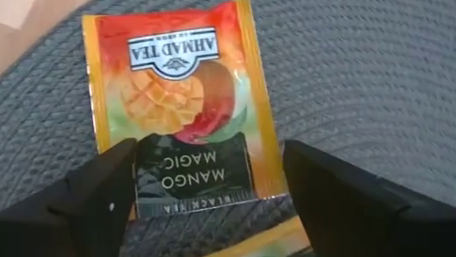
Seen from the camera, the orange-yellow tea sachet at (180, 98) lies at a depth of 11.1 centimetres.
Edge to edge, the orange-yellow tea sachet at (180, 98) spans 6.4 centimetres.
